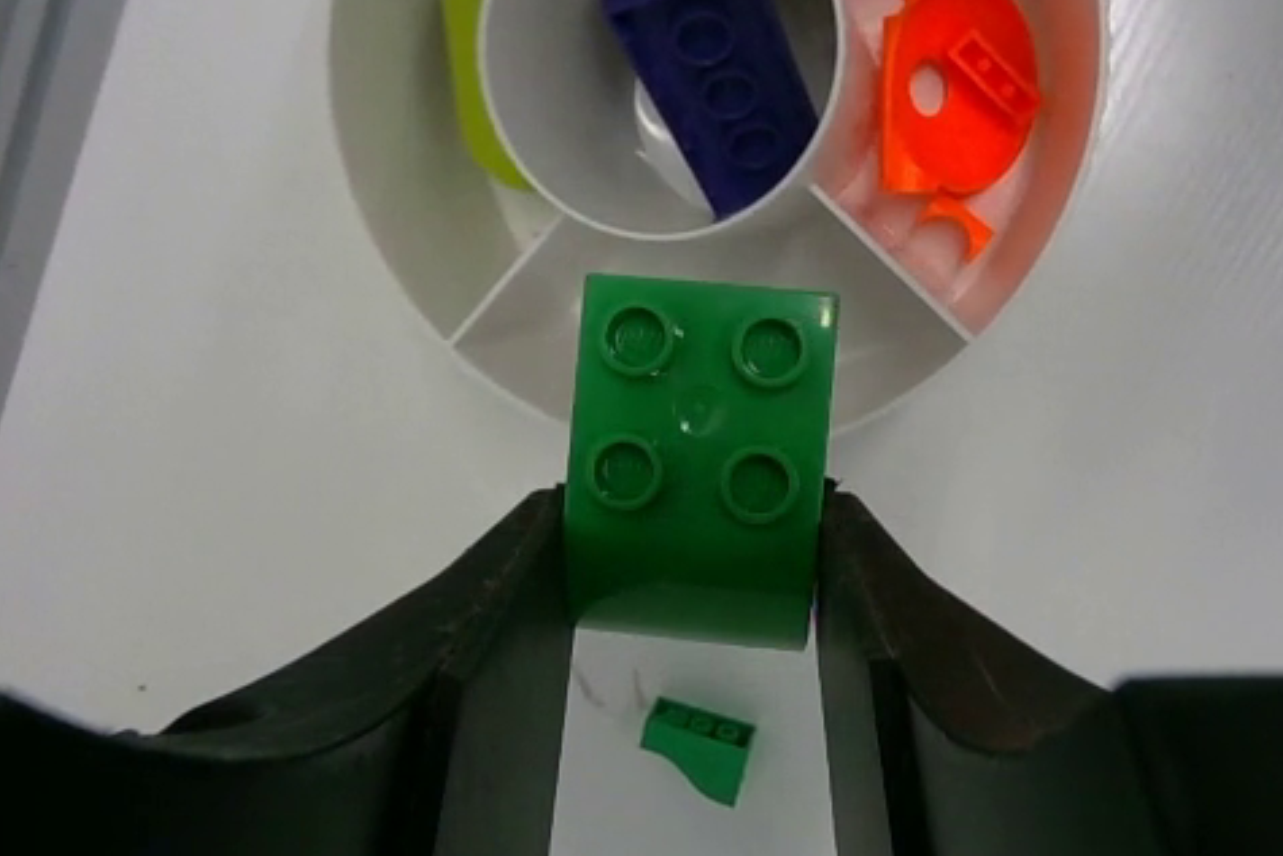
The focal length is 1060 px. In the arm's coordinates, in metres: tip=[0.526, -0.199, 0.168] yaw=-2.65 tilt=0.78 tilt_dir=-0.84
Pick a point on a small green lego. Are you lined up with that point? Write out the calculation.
Small green lego: pixel (706, 382)
Where the gripper would land if lowered straight down: (694, 517)
Error right in the picture ≈ 0.007 m
Error up in the picture ≈ 0.021 m
Picture right, in the arm's axes = (cos(yaw), sin(yaw)) = (cos(-2.65), sin(-2.65)) = (-0.882, -0.472)
Picture up, in the arm's axes = (-sin(yaw), cos(yaw)) = (0.472, -0.882)
Move = error right × picture right + error up × picture up = 0.007 × (-0.882, -0.472) + 0.021 × (0.472, -0.882) = (0.004, -0.022) m
New position = tip + move = (0.526, -0.199) + (0.004, -0.022) = (0.530, -0.221) m
Distance to move = √(0.004² + (-0.022)²) = 0.022 m
Lined up (within 0.02 m)? 0.022 ≥ 0.02, so no
